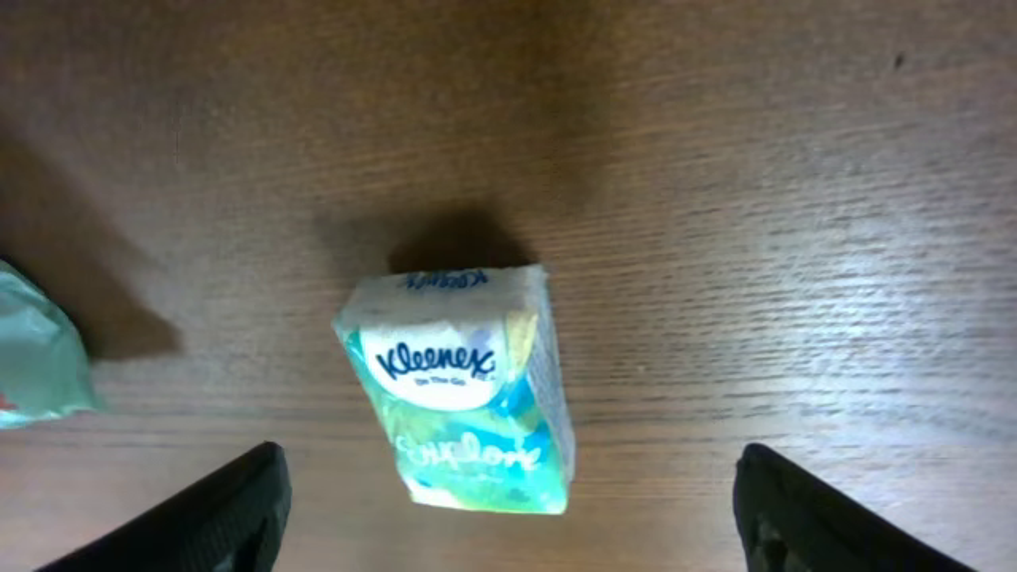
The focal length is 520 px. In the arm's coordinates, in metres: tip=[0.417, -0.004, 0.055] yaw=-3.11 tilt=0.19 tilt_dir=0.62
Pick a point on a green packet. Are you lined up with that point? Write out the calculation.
Green packet: pixel (48, 391)
Spot straight below the gripper: (520, 388)
Gap right in the image ≈ -0.164 m
Gap up in the image ≈ -0.043 m
Image right, in the arm's axes = (cos(yaw), sin(yaw)) = (cos(-3.11), sin(-3.11)) = (-1.000, -0.032)
Image up, in the arm's axes = (-sin(yaw), cos(yaw)) = (0.032, -1.000)
Move = gap right · image right + gap up · image up = -0.164 · (-1.000, -0.032) + (-0.043) · (0.032, -1.000) = (0.163, 0.048) m
Target = tip + move = (0.417, -0.004) + (0.163, 0.048) = (0.580, 0.044) m
Length of the move = √(0.163² + 0.048²) = 0.170 m
Lined up (within 0.02 m)? 0.170 ≥ 0.02, so no
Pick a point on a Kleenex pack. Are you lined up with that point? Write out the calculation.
Kleenex pack: pixel (447, 332)
Spot straight below the gripper: (520, 388)
Gap right in the image ≈ -0.016 m
Gap up in the image ≈ 0.011 m
Image right, in the arm's axes = (cos(yaw), sin(yaw)) = (cos(-3.11), sin(-3.11)) = (-1.000, -0.032)
Image up, in the arm's axes = (-sin(yaw), cos(yaw)) = (0.032, -1.000)
Move = gap right · image right + gap up · image up = -0.016 · (-1.000, -0.032) + 0.011 · (0.032, -1.000) = (0.016, -0.010) m
Target = tip + move = (0.417, -0.004) + (0.016, -0.010) = (0.433, -0.014) m
Length of the move = √(0.016² + (-0.010)²) = 0.019 m
Lined up (within 0.02 m)? 0.019 < 0.02, so yes
